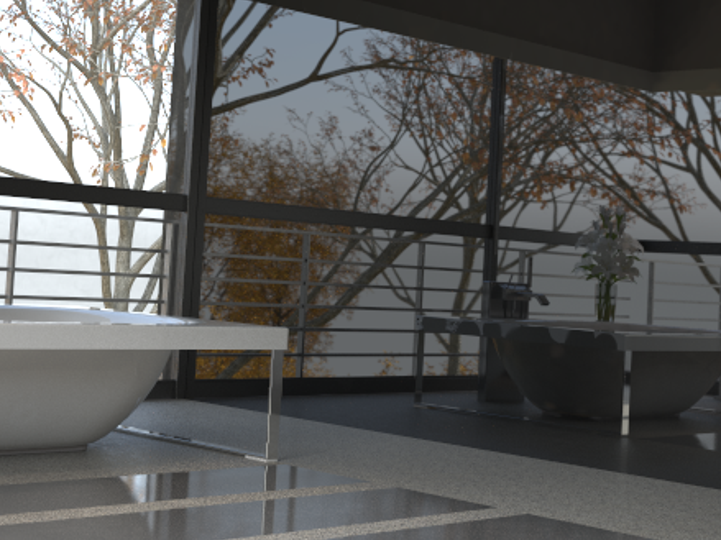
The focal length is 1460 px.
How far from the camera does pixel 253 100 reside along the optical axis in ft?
24.5

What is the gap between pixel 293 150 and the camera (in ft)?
23.8

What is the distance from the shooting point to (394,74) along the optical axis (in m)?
6.82

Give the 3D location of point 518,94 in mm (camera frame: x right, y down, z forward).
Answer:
(681, -764, 6352)

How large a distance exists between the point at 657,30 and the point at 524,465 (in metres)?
1.83

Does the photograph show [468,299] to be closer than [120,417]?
No

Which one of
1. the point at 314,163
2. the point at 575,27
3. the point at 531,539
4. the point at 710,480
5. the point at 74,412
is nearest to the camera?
the point at 531,539

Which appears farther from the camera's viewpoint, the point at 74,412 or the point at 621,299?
the point at 621,299

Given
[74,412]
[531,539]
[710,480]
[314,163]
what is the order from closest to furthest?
1. [531,539]
2. [74,412]
3. [710,480]
4. [314,163]

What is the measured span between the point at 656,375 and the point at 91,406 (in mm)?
2213

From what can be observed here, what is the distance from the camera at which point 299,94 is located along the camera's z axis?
7238 mm

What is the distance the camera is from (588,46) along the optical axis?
241 inches

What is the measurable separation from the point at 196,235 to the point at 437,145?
66.0 inches

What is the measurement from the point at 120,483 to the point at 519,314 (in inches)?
85.6

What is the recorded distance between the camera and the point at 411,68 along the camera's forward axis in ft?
22.2

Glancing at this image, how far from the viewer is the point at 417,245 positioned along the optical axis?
670cm

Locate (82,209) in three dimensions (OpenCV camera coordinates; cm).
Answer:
(-173, -38, 901)

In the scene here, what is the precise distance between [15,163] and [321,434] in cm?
308

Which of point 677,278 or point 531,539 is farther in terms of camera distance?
point 677,278

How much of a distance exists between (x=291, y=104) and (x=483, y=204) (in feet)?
4.34

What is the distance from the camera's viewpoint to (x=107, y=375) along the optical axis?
17.2 ft

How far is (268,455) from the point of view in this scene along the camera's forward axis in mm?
5540

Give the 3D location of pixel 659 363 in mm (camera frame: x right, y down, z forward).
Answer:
(1163, 360, 5863)
